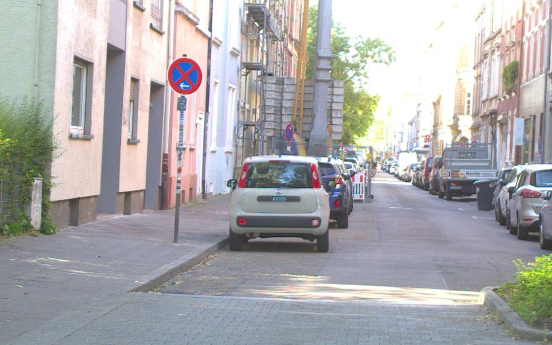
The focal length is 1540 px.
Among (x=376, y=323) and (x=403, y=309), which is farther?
(x=403, y=309)

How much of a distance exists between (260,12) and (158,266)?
1580 inches

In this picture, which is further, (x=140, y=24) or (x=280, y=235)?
(x=140, y=24)

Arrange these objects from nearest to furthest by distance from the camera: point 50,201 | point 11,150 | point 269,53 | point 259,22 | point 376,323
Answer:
point 376,323 → point 11,150 → point 50,201 → point 259,22 → point 269,53

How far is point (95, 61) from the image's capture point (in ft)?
85.5

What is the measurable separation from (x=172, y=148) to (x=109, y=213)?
8.71 meters

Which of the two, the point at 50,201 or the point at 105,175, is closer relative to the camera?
the point at 50,201

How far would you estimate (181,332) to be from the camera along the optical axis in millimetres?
11820

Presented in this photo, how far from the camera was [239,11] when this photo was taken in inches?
1955

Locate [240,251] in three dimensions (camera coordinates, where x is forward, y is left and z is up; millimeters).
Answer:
(24091, 559, -1232)

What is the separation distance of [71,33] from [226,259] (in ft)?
14.2

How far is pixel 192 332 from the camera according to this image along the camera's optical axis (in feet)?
38.9

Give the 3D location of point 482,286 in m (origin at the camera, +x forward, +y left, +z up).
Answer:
(18.63, -2.49, -1.37)

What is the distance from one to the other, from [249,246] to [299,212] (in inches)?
41.5

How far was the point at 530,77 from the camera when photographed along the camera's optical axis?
251ft

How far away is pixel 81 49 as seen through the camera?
24304 millimetres

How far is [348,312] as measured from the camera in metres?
14.0

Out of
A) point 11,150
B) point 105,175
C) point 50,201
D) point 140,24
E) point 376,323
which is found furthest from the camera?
point 140,24

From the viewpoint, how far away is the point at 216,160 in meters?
45.2

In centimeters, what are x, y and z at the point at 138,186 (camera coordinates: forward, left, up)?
(3106, 279, -28)

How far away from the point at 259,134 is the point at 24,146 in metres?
41.4

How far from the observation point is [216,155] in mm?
45086

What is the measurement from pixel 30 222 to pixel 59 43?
3212 millimetres
